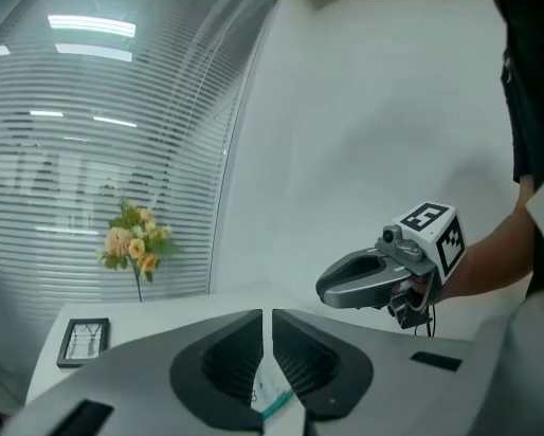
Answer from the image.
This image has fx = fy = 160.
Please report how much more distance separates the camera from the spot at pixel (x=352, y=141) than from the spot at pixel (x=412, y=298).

392mm.

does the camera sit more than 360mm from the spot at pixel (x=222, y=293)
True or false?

True.

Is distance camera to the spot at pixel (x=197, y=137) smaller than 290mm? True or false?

False.

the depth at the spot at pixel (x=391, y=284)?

133mm.

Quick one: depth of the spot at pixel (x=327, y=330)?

67mm.

